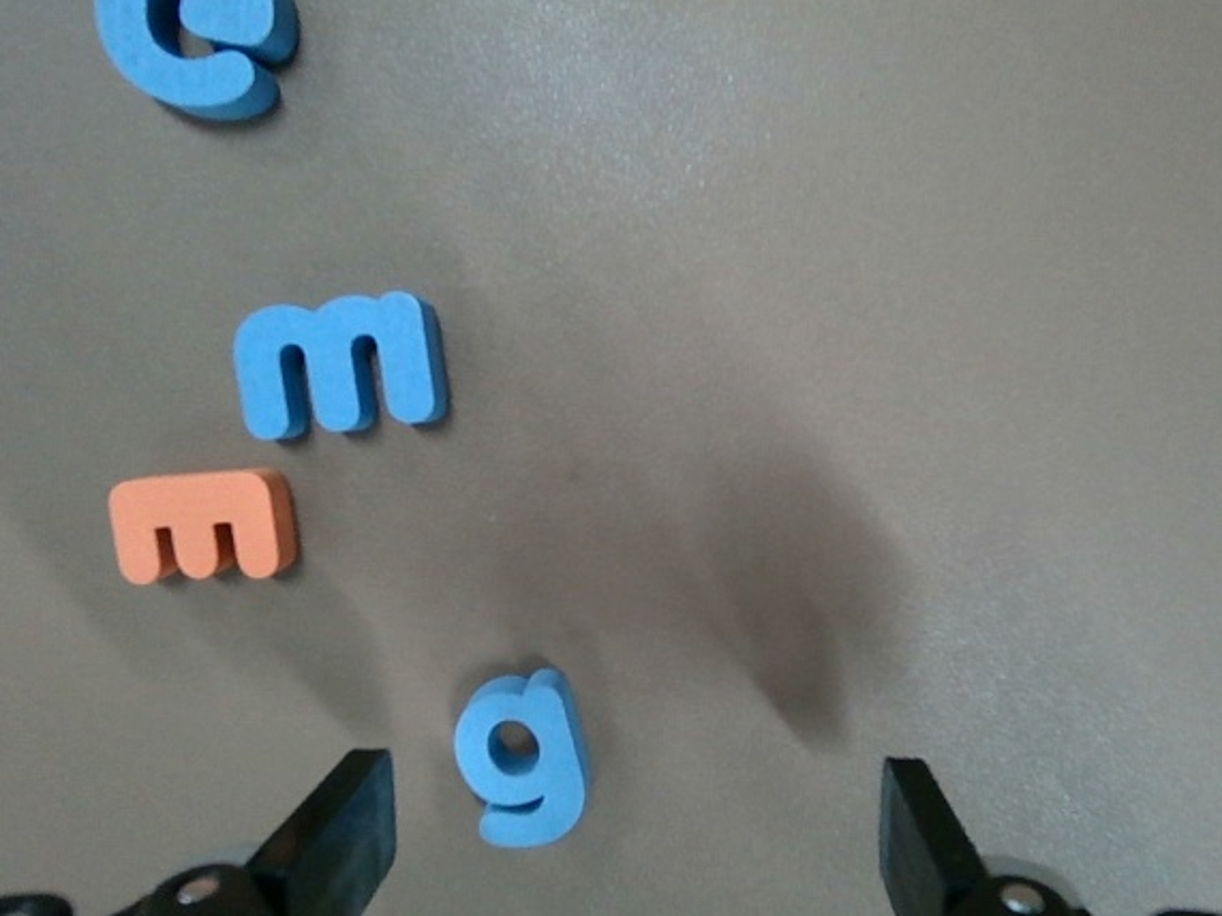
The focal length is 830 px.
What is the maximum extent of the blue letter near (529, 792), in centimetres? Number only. 3.4
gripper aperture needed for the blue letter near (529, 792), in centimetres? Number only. 2.4
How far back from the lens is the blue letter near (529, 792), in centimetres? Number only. 16.2
